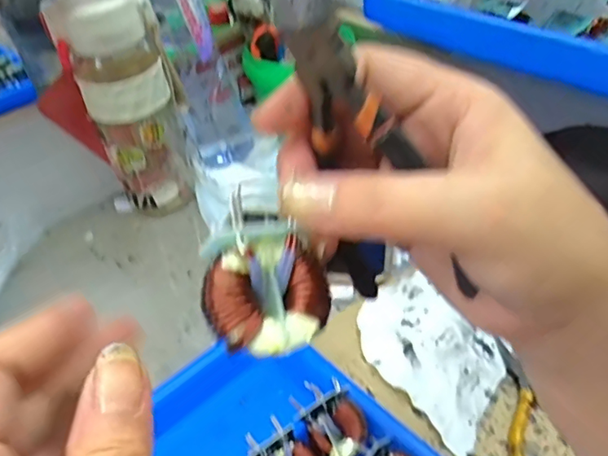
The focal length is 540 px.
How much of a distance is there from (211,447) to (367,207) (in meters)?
0.279

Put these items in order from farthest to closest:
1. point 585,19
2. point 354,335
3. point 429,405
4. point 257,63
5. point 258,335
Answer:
point 585,19 > point 257,63 > point 354,335 > point 429,405 > point 258,335

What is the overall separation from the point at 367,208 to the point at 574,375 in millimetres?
107

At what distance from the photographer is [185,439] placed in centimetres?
37.4

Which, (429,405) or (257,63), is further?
(257,63)

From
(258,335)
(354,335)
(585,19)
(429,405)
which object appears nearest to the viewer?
(258,335)

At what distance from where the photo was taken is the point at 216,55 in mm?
549

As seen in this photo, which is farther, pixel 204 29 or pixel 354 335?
pixel 204 29

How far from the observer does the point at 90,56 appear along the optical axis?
0.466 metres

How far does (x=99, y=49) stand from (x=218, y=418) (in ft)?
1.053

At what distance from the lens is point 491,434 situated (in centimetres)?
37.4

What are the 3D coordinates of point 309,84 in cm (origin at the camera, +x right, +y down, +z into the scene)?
(0.2, -4.4, 16.8)

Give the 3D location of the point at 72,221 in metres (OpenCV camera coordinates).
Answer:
(-0.247, -0.007, 0.581)

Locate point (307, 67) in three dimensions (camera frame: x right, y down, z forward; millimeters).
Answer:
(1, -48, 163)

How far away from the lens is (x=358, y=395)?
0.375m

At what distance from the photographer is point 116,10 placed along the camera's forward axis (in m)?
0.456

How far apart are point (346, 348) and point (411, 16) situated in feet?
0.894

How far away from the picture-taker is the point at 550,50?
415 millimetres

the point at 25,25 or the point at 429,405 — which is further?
the point at 25,25

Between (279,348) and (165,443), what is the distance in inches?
9.58

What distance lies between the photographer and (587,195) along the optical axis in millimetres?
182

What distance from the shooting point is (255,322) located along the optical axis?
16.9 cm

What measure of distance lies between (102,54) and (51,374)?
374mm
